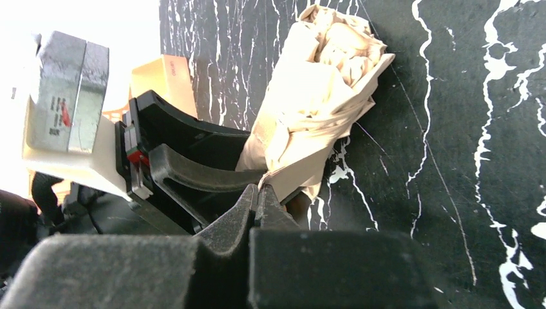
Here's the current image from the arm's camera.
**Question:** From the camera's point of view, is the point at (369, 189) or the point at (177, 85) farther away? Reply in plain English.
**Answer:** For the point at (177, 85) versus the point at (369, 189), the deeper object is the point at (177, 85).

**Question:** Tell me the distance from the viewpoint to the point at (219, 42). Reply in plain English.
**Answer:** From the viewpoint of this photo, the point at (219, 42) is 375 mm away.

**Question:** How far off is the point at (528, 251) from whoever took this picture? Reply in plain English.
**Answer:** The distance from the camera to the point at (528, 251) is 114 mm.

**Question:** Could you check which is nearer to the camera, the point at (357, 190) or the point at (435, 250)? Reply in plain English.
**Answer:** In the depth comparison of the point at (357, 190) and the point at (435, 250), the closer one is the point at (435, 250).

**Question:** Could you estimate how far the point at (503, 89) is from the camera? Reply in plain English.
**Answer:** The depth of the point at (503, 89) is 118 mm.

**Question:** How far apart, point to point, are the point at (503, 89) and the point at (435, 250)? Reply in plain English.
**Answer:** The straight-line distance between the point at (503, 89) and the point at (435, 250) is 84 mm.

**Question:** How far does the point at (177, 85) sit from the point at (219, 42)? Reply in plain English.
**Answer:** Taking depth into account, the point at (219, 42) and the point at (177, 85) are 142 mm apart.

